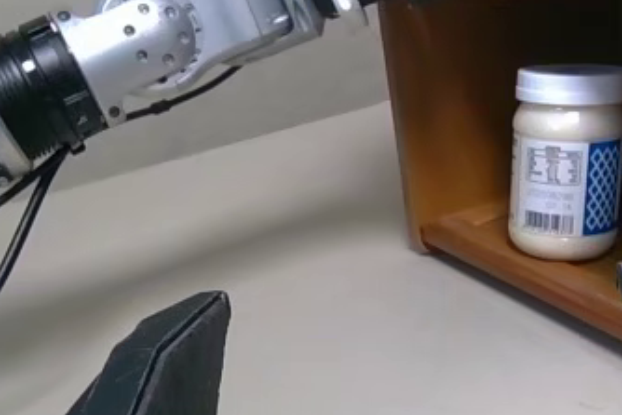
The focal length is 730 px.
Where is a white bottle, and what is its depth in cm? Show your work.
Location: (570, 120)
Opposite edges: (561, 260), (574, 67)
Apparent span = sqrt((574 - 561)^2 + (260 - 67)^2) = 193 px
Physical span ≈ 9.6 cm
Distance = focal length * physical span / apparent span = 730 * 9.6 / 193 = 36.3 cm
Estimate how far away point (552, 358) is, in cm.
33.1
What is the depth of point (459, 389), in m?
0.311
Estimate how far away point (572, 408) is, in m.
0.291
